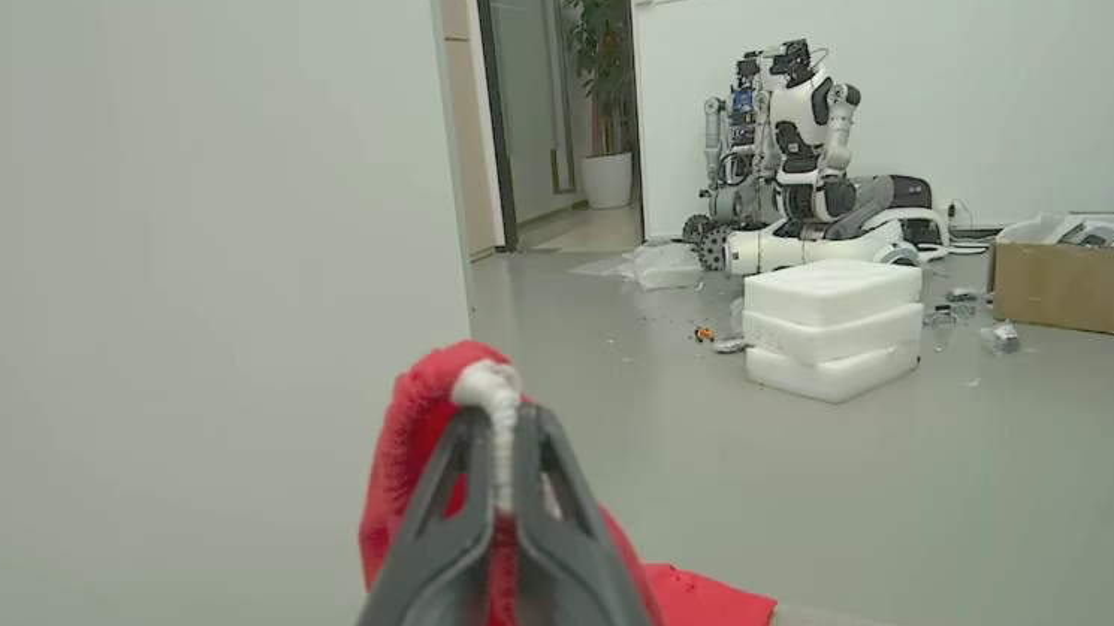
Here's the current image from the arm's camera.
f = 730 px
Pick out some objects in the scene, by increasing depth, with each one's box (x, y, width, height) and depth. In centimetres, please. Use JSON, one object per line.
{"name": "white foam block", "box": [745, 260, 178, 67], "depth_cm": 184.0}
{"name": "white foam block", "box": [746, 338, 174, 65], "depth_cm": 185.1}
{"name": "white foam block", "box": [742, 302, 181, 64], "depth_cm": 188.3}
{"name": "white humanoid robot", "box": [683, 40, 267, 235], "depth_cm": 268.4}
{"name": "clear plastic bag", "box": [631, 242, 72, 48], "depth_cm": 331.1}

